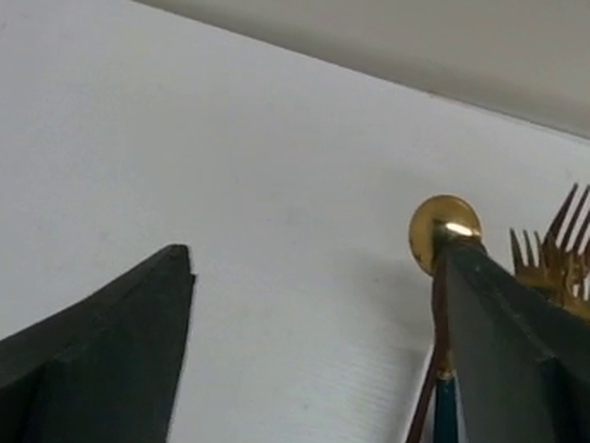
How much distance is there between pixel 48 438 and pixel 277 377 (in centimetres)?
37.1

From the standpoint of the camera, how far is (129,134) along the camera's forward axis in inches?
20.42

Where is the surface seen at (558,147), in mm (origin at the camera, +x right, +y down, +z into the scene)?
(204, -57, 507)

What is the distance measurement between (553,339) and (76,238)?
43.8 centimetres

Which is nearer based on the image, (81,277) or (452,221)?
(452,221)

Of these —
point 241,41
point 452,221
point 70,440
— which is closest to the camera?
point 70,440

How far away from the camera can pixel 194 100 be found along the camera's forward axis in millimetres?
530

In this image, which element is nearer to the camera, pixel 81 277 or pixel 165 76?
pixel 81 277

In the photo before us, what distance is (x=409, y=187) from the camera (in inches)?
19.50

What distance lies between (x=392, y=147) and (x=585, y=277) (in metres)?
0.207

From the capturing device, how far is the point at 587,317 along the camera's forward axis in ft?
1.093

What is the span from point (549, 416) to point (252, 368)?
1.262 feet

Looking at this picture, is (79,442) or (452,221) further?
(452,221)

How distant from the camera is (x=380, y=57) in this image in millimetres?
534

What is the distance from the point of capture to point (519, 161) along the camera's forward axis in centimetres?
50.2

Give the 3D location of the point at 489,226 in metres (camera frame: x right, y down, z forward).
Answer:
(0.141, 0.003, 0.482)

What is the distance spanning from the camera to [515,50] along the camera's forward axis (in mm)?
472

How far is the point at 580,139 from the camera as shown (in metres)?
0.512

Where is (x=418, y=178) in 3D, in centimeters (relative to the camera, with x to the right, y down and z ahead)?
(9.2, -3.2, 49.9)

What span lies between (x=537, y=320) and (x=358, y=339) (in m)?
0.362

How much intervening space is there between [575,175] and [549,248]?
187 mm

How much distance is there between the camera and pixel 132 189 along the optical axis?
49.9 cm

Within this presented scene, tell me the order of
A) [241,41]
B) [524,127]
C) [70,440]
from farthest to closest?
[241,41]
[524,127]
[70,440]
